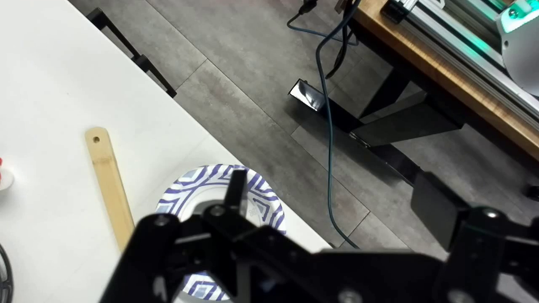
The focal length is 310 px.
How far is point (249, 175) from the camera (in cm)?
35.1
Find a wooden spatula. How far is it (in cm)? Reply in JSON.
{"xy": [110, 187], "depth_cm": 36.7}
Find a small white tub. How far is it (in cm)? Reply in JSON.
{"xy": [5, 179], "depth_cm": 35.3}
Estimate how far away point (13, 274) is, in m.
0.36
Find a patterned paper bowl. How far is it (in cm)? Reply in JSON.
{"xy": [193, 179], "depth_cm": 34.9}
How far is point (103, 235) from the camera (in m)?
0.37
